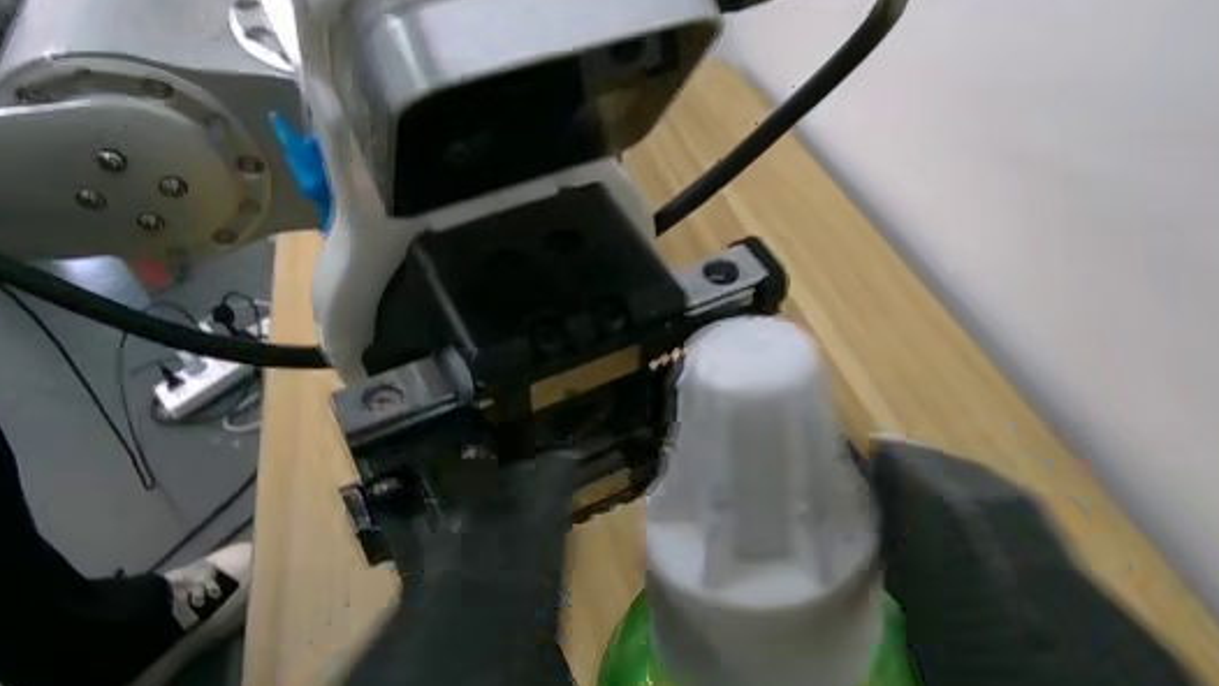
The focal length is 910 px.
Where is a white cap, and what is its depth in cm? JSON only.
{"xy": [763, 534], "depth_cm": 8.9}
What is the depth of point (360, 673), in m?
0.07
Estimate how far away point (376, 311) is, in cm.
15.3
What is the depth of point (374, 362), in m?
0.16
